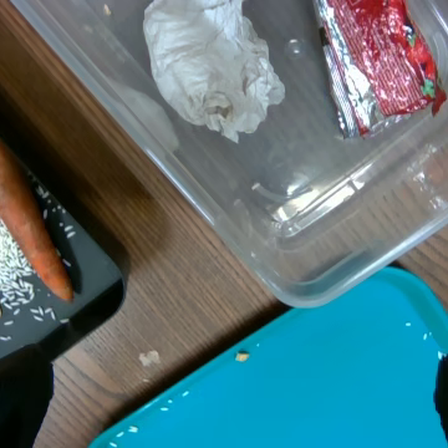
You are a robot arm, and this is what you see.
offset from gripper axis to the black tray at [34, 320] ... 15 centimetres to the left, then 12 centimetres down.
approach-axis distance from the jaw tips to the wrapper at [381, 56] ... 17 centimetres.
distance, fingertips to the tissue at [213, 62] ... 17 centimetres.
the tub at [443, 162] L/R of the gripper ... Right.
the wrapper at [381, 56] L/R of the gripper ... Right.
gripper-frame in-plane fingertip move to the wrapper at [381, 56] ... 7 centimetres to the right, then 6 centimetres up.
